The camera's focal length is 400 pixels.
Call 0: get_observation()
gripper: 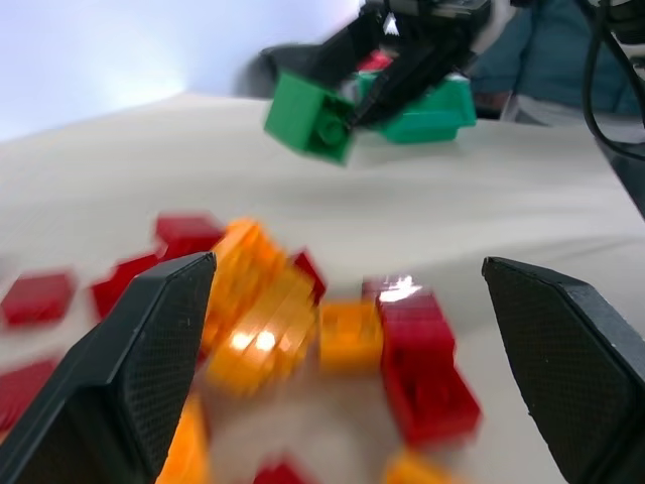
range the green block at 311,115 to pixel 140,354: 16 cm
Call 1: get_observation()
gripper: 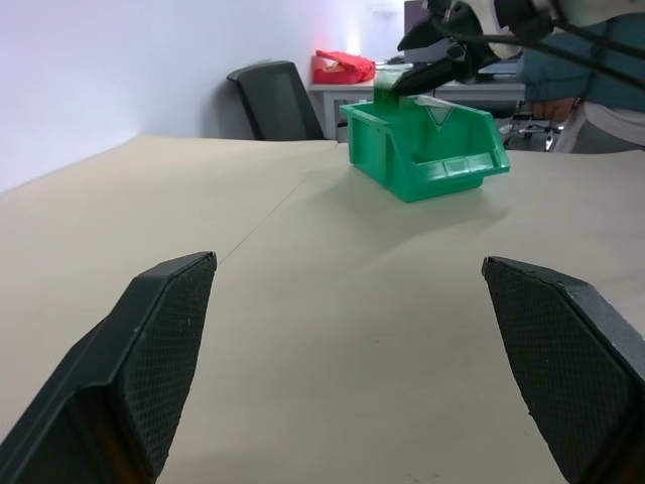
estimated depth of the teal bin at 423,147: 59 cm
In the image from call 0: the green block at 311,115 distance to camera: 20 cm
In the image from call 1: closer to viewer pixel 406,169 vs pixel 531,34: Pixel 531,34
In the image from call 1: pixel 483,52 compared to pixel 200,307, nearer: Pixel 200,307
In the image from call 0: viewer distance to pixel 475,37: 21 cm
